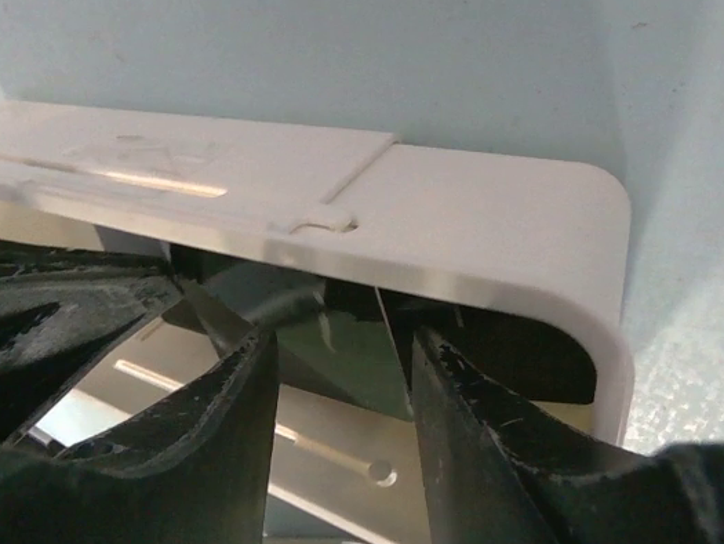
* **less depth (the spot at <386, 2> vs the spot at <257, 243>):** The spot at <257, 243>.
* **the spot at <604, 401> distance to camera:** 9.4 cm.
* **camera range to the spot at <353, 136>:** 16.1 cm.
